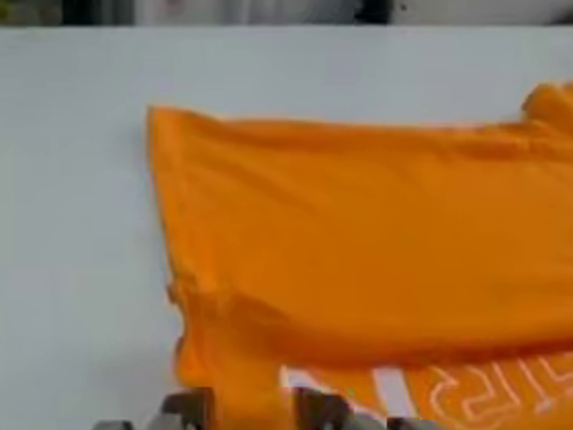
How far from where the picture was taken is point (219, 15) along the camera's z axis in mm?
1711

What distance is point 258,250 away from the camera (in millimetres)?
375

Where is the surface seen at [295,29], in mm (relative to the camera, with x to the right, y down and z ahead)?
(8, -203, 753)

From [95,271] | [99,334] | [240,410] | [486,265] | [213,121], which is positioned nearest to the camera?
[240,410]

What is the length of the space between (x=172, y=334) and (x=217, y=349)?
0.030 m

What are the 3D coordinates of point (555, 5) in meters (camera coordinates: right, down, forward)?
(0.943, -0.737, 2.489)

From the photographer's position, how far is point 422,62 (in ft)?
2.315

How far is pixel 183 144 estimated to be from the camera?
1.533ft

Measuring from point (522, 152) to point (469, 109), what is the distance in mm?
102

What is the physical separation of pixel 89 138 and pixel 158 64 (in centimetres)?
16.8

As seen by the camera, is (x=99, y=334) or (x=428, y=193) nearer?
(x=99, y=334)

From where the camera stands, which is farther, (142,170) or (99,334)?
(142,170)

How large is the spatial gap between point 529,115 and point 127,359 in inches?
16.84

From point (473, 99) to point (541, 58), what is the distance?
18.6cm

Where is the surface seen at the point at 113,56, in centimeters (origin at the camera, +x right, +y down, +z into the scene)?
(-16.3, -14.8, 62.4)

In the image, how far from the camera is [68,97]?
534mm

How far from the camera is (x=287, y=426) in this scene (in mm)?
273

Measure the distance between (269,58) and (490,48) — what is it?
26.8 centimetres

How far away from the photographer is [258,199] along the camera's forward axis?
42.5 cm

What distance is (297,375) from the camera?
0.291 m

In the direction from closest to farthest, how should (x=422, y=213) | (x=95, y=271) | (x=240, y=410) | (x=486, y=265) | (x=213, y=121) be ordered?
(x=240, y=410), (x=95, y=271), (x=486, y=265), (x=422, y=213), (x=213, y=121)

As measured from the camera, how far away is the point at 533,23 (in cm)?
249.8

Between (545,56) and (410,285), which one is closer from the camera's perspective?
(410,285)
